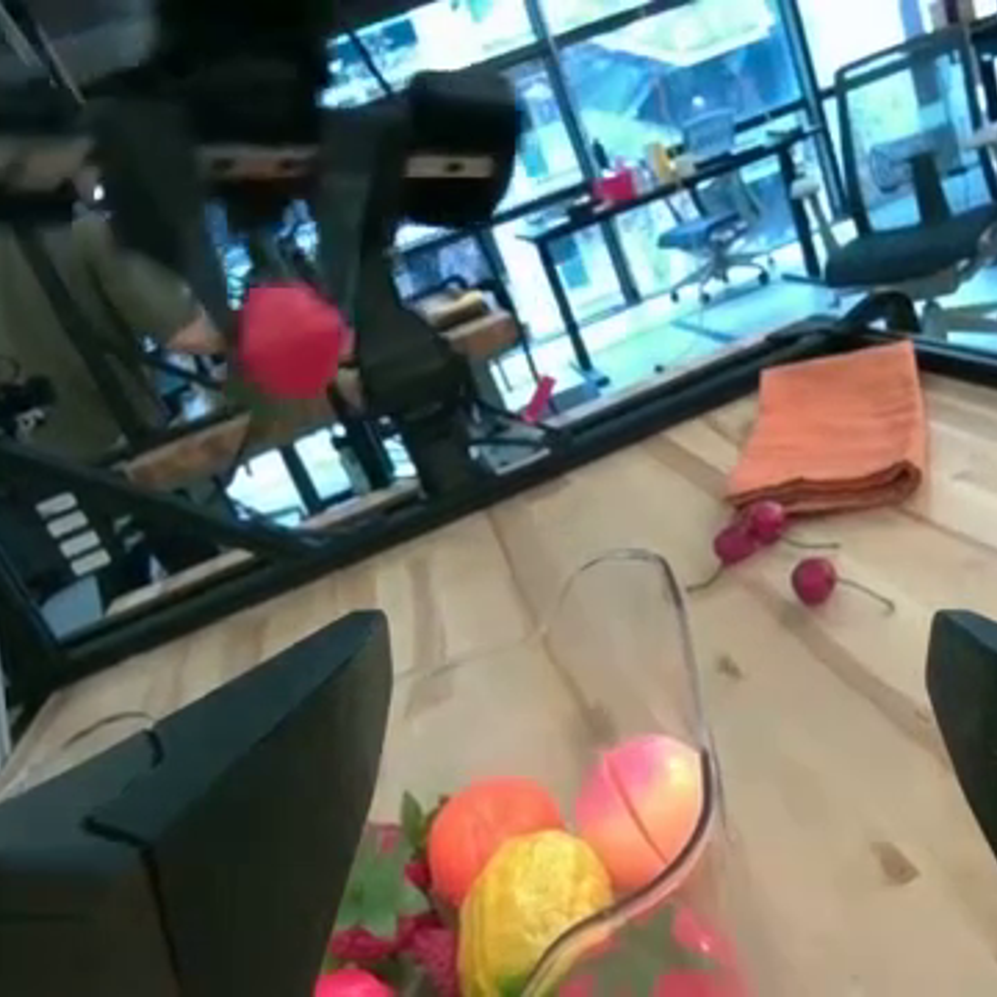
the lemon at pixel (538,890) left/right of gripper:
Left
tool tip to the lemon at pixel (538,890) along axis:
12 cm
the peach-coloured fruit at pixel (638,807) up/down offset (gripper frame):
Down by 14 cm
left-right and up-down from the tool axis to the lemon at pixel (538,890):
Left by 3 cm / down by 15 cm
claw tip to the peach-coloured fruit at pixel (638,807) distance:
20 cm
